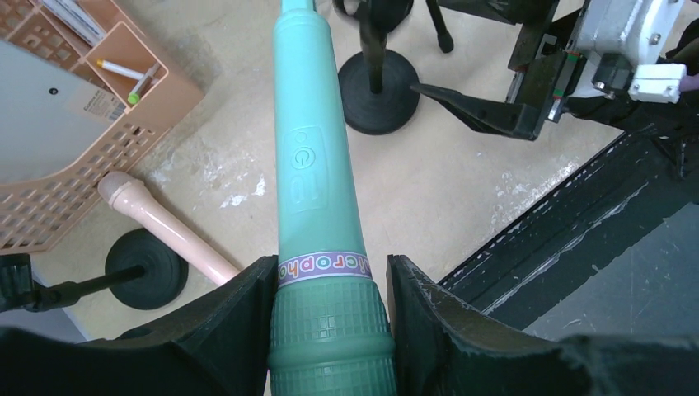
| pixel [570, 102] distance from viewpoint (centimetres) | 26.7 |
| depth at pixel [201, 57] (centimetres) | 48.5 |
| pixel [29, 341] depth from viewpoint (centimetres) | 4.0 |
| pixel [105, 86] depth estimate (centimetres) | 44.7 |
